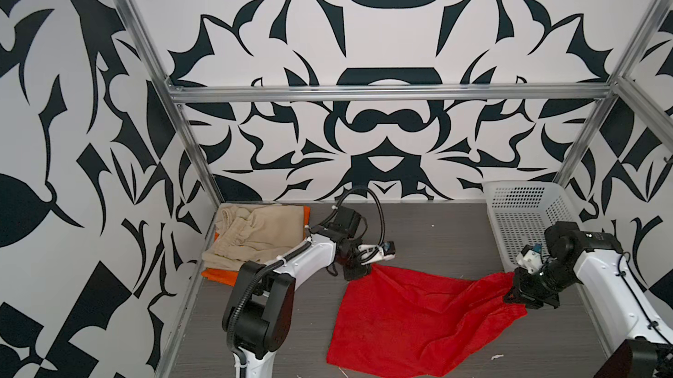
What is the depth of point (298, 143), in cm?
110.4
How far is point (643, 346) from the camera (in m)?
0.448
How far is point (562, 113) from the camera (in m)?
1.034
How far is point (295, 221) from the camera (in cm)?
113.0
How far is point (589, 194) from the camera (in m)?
1.068
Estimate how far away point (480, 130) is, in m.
1.085
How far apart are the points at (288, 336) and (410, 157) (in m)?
0.763
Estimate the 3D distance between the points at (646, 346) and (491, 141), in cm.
81.1
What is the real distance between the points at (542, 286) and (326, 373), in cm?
53.9
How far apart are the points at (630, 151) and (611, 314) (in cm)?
61.9
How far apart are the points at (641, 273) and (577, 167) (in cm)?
41.9
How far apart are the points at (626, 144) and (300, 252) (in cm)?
90.0
